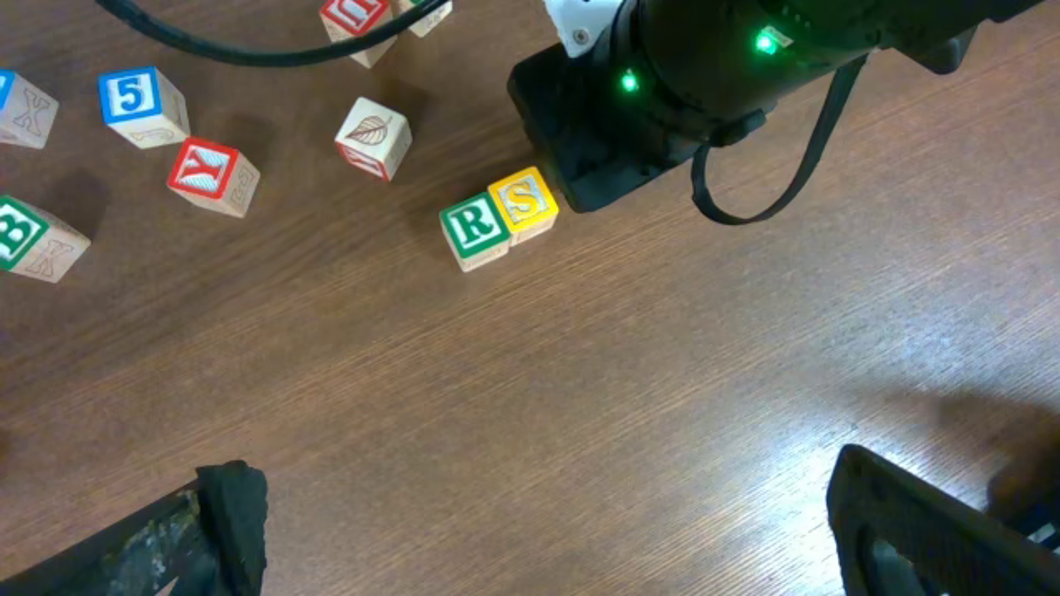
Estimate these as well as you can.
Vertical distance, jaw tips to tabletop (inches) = 8.5
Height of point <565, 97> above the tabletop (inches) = 4.7
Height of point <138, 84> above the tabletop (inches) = 1.2
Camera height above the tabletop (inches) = 12.4
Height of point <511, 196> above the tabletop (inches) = 1.2
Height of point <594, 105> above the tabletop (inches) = 4.6
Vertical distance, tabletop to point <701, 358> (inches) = 0.0
